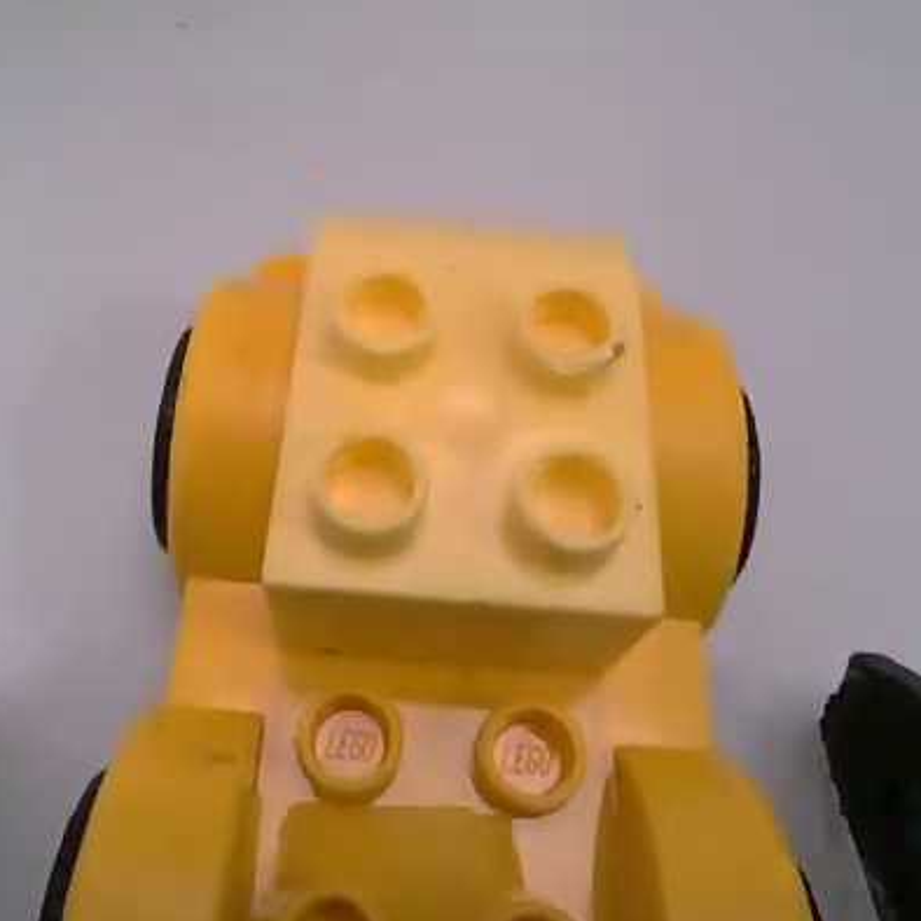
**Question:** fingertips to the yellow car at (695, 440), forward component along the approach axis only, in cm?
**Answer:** 0.6 cm

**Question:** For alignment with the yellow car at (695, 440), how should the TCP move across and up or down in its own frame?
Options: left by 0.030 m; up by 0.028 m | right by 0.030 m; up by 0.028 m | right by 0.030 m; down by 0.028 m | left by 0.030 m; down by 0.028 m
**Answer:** right by 0.030 m; up by 0.028 m

